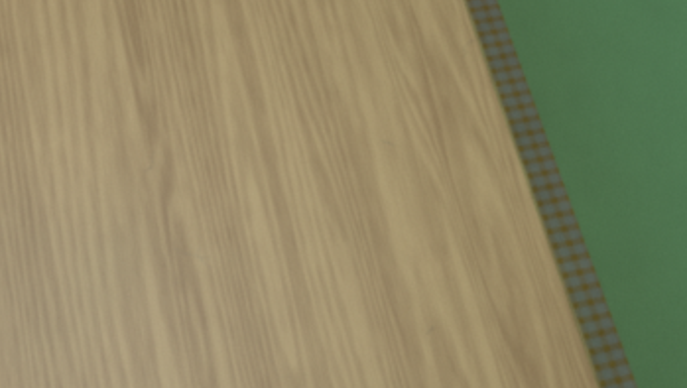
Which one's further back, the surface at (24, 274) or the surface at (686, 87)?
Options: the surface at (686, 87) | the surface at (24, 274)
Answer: the surface at (686, 87)
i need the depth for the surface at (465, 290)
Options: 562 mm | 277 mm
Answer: 277 mm
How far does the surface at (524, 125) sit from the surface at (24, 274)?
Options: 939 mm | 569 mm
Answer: 939 mm
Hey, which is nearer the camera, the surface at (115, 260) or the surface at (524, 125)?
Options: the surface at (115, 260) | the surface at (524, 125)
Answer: the surface at (115, 260)
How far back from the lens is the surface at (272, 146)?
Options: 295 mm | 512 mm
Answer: 295 mm
